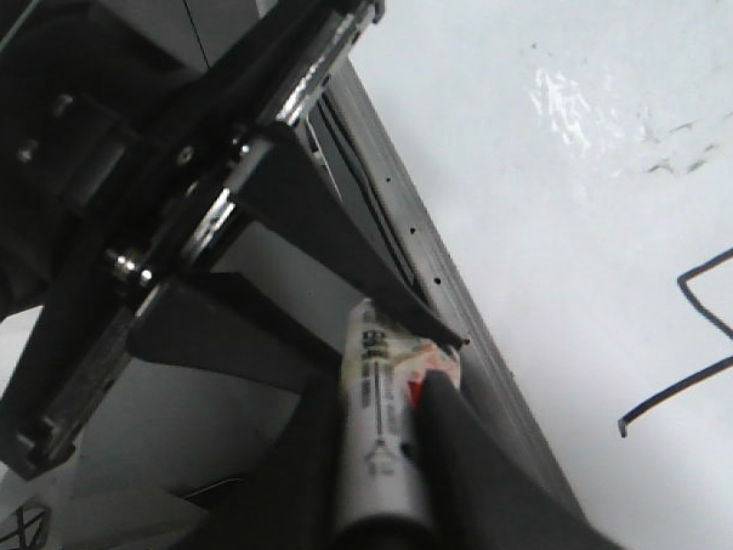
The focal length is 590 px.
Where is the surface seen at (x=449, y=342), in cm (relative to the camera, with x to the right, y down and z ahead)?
(2.2, 1.8, 15.4)

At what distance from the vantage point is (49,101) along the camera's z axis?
133 millimetres

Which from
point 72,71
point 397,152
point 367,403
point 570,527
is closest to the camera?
point 570,527

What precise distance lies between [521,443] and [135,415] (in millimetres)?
1056

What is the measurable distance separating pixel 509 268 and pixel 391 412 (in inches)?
6.43

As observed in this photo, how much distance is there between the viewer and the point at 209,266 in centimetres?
16.4

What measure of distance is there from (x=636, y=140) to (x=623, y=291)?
5.8 centimetres

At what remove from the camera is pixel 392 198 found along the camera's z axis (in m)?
0.30

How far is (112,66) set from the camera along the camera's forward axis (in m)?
0.14

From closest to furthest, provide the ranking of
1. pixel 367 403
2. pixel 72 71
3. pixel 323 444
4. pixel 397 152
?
pixel 323 444, pixel 367 403, pixel 72 71, pixel 397 152

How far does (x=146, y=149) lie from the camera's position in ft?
0.44

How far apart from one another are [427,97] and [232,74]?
0.17 metres

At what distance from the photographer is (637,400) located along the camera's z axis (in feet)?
0.70

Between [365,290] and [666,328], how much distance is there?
0.12 metres

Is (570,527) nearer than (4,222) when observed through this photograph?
Yes

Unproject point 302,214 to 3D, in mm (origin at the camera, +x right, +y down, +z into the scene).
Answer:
(-15, -15, 143)

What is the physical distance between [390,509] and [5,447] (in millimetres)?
128

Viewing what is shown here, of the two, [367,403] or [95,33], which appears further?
[95,33]

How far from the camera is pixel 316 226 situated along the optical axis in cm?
14.3

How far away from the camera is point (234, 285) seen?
164 mm

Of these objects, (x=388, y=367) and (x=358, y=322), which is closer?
(x=388, y=367)

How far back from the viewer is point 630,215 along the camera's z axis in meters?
0.22

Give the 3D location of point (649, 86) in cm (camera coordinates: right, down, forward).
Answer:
(10.7, -7.1, 22.1)
